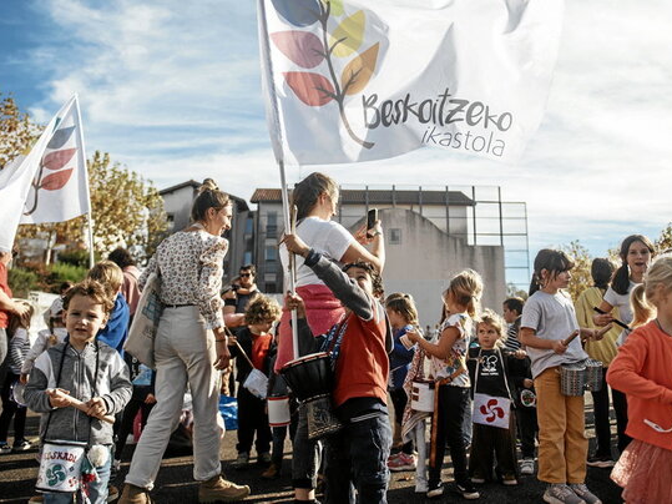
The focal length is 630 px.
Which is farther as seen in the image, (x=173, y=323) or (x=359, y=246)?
(x=173, y=323)

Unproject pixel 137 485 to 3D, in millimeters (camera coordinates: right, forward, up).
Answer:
(-1276, 4042, -1505)

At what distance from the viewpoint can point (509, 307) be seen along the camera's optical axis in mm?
7762

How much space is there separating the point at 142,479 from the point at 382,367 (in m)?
1.93

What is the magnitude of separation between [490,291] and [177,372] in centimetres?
3531

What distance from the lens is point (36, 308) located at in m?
18.9

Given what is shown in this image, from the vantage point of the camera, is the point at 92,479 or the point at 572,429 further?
the point at 572,429

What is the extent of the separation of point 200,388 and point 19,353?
342 cm

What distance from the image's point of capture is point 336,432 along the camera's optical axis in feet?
9.88

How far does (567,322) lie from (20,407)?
5.36 m

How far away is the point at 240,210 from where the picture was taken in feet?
218

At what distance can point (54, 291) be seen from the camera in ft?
98.7

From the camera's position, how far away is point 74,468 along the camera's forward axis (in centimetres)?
333

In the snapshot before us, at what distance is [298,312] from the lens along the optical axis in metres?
3.57

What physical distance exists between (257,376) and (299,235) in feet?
8.12

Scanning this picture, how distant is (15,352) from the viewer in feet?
21.9

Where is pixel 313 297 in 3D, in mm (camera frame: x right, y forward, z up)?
(-126, 3529, -256)

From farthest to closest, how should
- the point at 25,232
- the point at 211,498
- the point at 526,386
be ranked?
the point at 25,232, the point at 526,386, the point at 211,498

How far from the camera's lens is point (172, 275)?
14.1ft

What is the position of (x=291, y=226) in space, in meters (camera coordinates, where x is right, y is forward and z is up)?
(-0.24, 3.36, 0.14)

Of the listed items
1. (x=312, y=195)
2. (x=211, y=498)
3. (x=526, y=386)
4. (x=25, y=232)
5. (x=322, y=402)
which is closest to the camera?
(x=322, y=402)

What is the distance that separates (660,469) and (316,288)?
1.92 m

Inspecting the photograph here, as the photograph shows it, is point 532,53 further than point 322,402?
Yes
